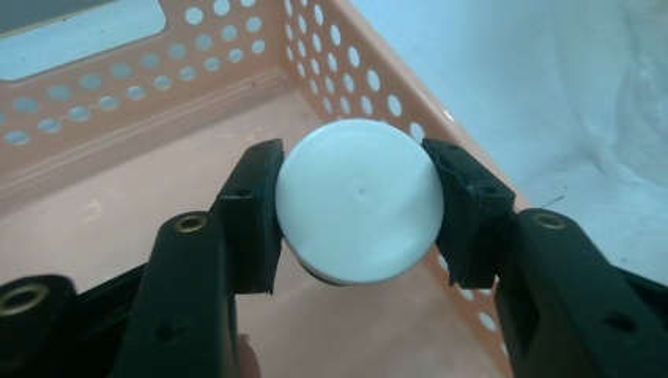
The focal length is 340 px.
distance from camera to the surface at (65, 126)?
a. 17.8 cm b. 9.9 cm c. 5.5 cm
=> a.
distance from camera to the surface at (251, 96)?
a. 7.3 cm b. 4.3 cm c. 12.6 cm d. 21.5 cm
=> d.
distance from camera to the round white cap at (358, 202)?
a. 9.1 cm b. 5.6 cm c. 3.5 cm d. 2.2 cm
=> a.
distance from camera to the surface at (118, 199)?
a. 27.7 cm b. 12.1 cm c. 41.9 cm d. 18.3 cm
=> d.
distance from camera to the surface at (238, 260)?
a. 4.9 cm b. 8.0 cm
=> b.
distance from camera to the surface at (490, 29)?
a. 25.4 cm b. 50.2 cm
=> a.
